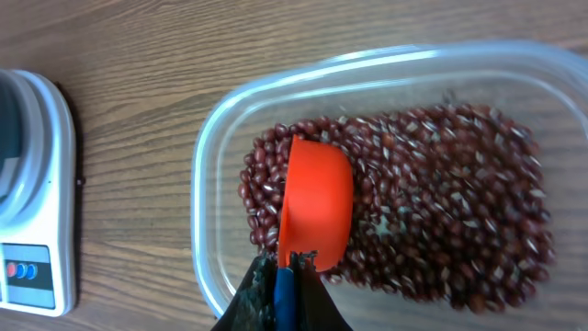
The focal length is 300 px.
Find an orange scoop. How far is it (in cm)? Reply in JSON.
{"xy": [315, 226], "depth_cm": 12.0}
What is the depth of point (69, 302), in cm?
25.1
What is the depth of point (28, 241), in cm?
25.6
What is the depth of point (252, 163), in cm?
16.3
